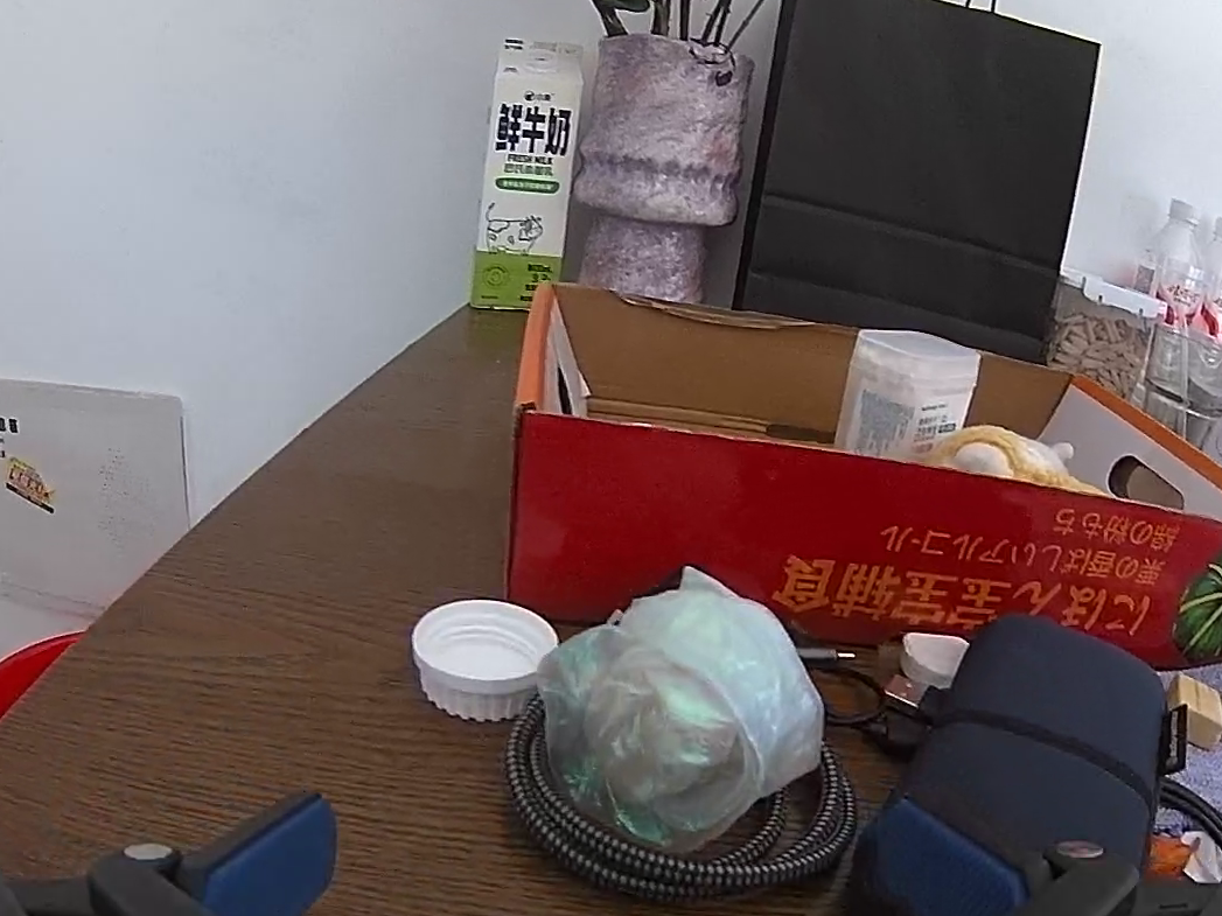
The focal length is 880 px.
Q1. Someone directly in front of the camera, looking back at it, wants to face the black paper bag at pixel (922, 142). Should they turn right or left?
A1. Left.

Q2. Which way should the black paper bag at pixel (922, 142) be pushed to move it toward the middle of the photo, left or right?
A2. Left.

